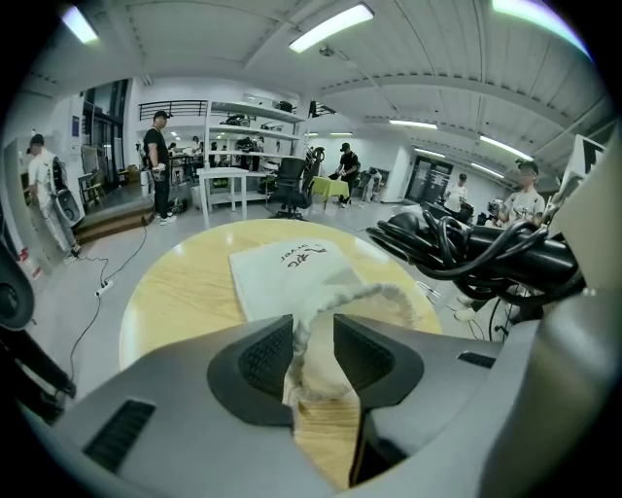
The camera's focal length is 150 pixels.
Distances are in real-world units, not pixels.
d(the spot at pixel [402, 123], the spot at pixel [242, 173])	4.34 metres
range the spot at pixel [238, 190] to the spot at pixel [345, 184]	2.53 metres
3D distance between the spot at pixel [268, 128] and the spot at pixel [349, 118]	3.26 metres
depth to the spot at pixel [349, 118]	3.87 metres
